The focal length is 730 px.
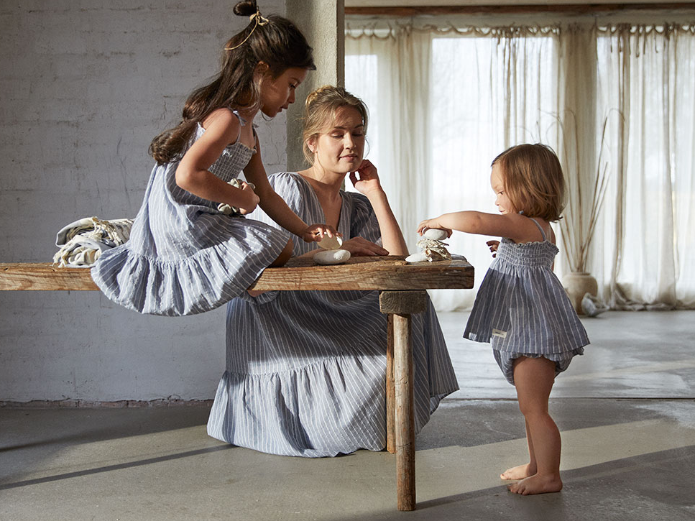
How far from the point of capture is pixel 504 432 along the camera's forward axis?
117 inches

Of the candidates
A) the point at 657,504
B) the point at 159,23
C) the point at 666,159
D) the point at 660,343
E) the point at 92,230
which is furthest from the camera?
the point at 666,159

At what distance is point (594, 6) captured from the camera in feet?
24.6

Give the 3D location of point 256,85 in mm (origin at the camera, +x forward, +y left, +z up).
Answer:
(2365, 294, 564)

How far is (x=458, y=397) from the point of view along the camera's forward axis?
3649 mm

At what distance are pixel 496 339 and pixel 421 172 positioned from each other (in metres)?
5.41

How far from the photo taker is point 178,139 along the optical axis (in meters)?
2.33

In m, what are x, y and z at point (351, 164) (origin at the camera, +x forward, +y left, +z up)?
(2.94, -0.01, 0.38)

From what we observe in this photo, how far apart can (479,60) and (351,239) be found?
5428mm

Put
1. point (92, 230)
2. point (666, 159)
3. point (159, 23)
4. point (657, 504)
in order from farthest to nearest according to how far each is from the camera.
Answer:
1. point (666, 159)
2. point (159, 23)
3. point (92, 230)
4. point (657, 504)

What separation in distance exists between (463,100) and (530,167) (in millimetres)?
5467

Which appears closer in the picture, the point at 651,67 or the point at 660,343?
the point at 660,343

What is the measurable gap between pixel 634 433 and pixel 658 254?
5.08 metres

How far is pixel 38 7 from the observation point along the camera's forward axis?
342 centimetres

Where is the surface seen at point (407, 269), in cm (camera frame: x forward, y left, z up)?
(210, -17, -3)

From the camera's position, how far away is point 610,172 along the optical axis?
7.51 m

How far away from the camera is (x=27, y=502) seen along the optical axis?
227cm

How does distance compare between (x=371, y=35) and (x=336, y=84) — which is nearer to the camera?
(x=336, y=84)

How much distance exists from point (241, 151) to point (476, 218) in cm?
79

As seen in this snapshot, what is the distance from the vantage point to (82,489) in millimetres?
2377

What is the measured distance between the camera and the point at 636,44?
24.6 feet

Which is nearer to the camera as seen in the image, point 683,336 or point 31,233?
point 31,233

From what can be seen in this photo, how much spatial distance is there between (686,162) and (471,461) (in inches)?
238
